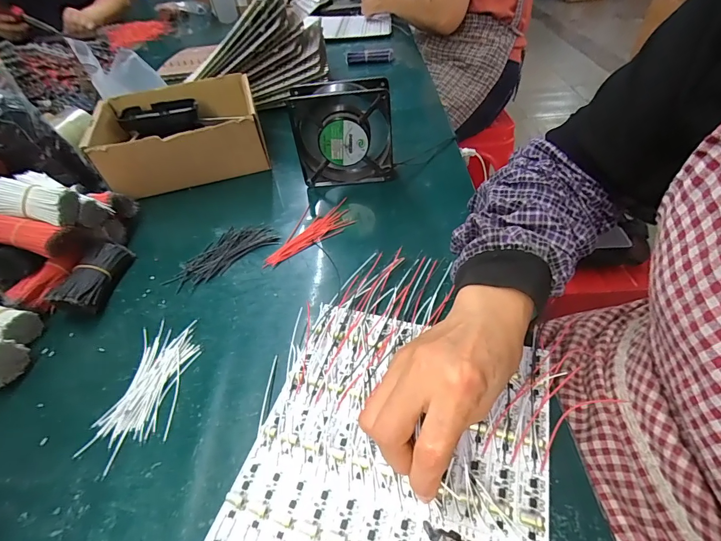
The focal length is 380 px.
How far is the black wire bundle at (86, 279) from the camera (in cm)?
40.4
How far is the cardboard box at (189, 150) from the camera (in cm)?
56.7
